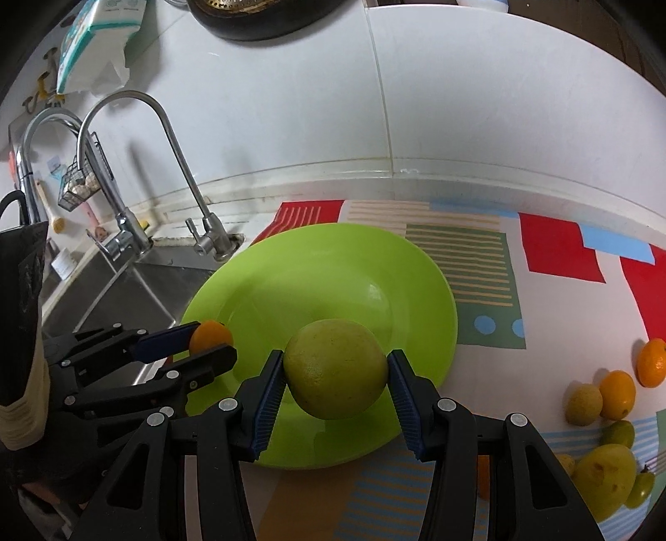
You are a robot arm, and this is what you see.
Confirm or deny: the big yellow-green fruit at [336, 367] is wider than 28 mm. Write 1 for yes and 0 for no.
Answer:
1
What's the distance from my viewpoint to the green plate at [366, 275]? (Unit: millimetres)
Answer:
approximately 213 mm
Compare the depth of the big yellow-green fruit at [336, 367] and the large orange at [211, 333]. Which is farther?
Answer:
the large orange
What is the Euclidean distance between the large orange at [211, 333] and the green plate at [366, 275]? (Unit: millimetres)
Answer:
approximately 129 mm
